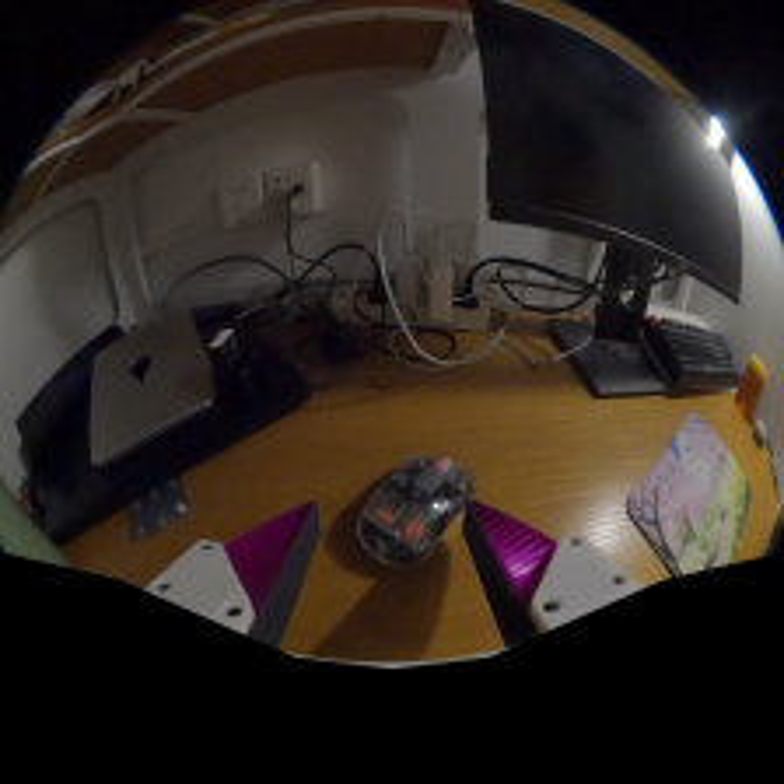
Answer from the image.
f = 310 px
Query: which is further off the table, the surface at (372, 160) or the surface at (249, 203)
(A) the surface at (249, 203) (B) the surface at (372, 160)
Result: B
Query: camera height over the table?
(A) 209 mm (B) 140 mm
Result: A
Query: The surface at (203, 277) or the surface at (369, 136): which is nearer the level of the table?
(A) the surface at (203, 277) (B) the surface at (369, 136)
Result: A
